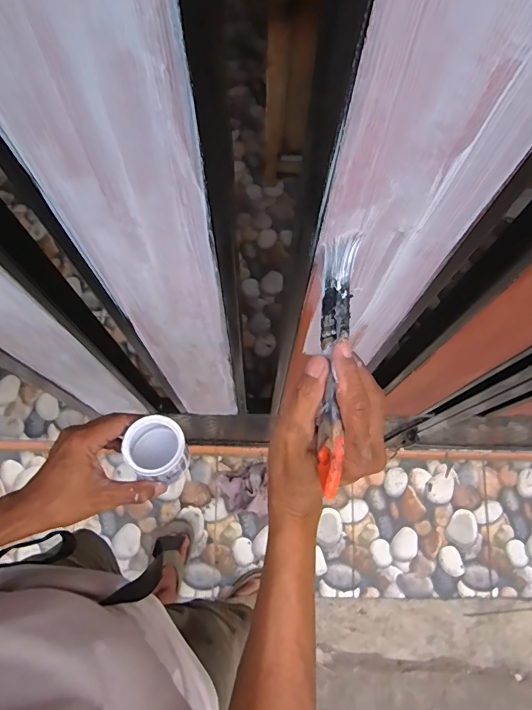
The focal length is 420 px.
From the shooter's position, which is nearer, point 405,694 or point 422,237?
point 422,237

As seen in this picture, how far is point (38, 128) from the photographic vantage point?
21.0 centimetres

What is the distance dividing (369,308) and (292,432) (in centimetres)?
16.3

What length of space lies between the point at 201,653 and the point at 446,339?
47.7 centimetres

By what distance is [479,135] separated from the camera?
21.1 centimetres

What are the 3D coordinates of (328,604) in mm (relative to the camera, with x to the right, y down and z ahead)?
(180, 719, 1223)

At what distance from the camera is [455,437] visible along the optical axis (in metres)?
1.159

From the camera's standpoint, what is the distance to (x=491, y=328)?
0.433m

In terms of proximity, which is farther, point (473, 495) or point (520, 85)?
point (473, 495)

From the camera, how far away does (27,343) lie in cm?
47.8

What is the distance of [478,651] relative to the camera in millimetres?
1205

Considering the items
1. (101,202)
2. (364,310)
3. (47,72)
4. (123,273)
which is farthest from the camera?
(364,310)

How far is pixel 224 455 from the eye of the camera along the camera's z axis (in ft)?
4.121

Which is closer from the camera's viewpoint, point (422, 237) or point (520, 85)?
point (520, 85)

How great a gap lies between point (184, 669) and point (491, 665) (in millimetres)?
1171

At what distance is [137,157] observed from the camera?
0.745 ft

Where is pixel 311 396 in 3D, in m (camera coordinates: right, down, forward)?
(0.031, 0.028, 0.284)

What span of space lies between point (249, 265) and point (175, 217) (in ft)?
4.031

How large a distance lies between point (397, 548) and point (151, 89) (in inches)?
52.69

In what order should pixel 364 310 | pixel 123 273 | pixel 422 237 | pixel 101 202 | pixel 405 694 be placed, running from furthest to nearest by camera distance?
pixel 405 694, pixel 364 310, pixel 123 273, pixel 422 237, pixel 101 202

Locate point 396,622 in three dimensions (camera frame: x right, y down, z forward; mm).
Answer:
(371, 760, 1202)

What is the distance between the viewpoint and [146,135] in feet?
0.699

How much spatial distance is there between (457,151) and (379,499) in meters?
1.200
